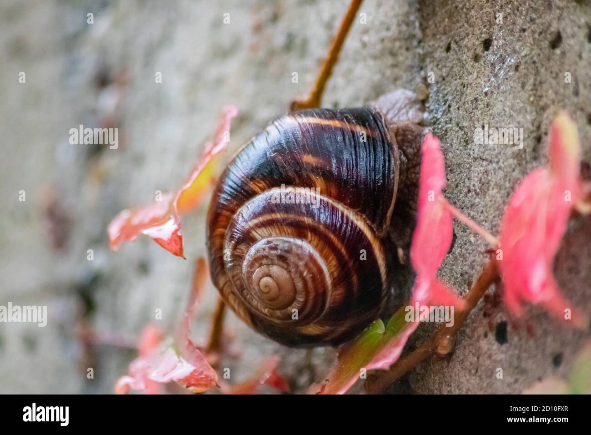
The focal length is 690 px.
Input: Can you measure the green leaf at column 362, row 353 to the red leaf at column 431, row 228? Report lengths in centimetres.
Output: 2.6
Input: In terms of distance to the camera, which is greater: the pink leaf at column 541, row 225 or the green leaf at column 362, row 353?
Output: green leaf
Input: So is the red leaf at column 431, row 228 further from the camera than 4 cm, would you say? True or false?
Output: True
Input: Give me the depth of the thin brown twig at column 439, row 336. Report lengths in centimetres.
Output: 11.5
